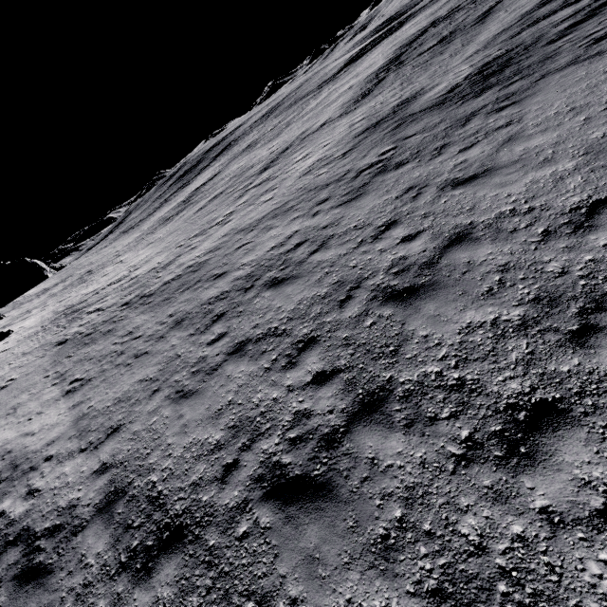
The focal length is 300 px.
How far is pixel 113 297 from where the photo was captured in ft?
61.9

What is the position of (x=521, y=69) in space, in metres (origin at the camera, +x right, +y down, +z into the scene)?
(7.97, -8.56, 11.12)

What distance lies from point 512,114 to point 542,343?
27.6 ft

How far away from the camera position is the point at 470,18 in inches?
816

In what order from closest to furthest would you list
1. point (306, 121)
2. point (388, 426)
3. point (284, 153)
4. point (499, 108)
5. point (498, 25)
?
point (388, 426)
point (499, 108)
point (498, 25)
point (284, 153)
point (306, 121)

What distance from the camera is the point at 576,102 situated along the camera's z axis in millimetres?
7785

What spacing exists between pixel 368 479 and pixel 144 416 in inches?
245

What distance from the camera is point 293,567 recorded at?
3932 millimetres

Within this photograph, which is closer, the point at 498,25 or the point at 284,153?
the point at 498,25

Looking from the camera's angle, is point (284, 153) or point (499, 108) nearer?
point (499, 108)

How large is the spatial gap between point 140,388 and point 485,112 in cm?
1407

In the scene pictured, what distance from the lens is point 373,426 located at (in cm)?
469

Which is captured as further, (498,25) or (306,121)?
(306,121)

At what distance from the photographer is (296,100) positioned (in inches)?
1895

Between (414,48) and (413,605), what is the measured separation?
31966 mm

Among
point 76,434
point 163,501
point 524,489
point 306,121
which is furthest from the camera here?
point 306,121

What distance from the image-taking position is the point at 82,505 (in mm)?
6645

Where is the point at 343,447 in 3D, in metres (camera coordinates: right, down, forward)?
(0.62, 2.22, 4.68)

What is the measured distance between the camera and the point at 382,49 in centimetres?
3269

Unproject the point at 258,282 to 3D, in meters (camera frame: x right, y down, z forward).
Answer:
(-1.49, -0.71, 10.06)

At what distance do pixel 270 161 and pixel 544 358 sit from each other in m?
25.5

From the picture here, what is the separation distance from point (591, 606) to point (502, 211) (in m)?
6.20

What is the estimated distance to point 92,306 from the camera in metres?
19.6
